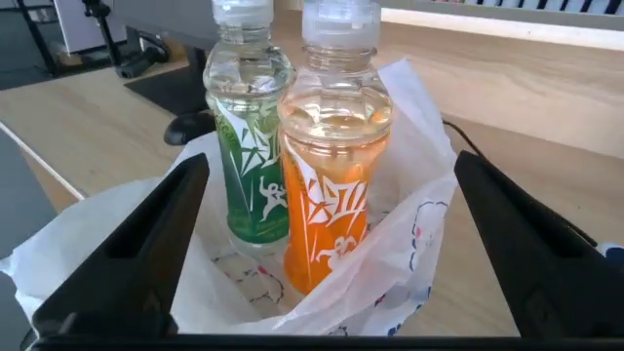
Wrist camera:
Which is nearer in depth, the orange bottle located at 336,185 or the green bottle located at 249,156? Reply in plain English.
It looks like the orange bottle is nearer.
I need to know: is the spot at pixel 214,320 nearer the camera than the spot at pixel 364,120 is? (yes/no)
no
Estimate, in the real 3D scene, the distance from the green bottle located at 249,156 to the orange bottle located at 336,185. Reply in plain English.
Around 8.6cm, point to point.
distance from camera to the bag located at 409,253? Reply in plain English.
The camera is 24.8cm from the bag located at 409,253.
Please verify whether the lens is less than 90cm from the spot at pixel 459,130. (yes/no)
yes
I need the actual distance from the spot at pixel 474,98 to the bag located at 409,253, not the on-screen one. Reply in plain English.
Close to 37.9cm.
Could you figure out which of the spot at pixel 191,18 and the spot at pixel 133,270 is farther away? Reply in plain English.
The spot at pixel 191,18 is deeper.
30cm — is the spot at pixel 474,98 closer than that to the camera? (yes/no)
no
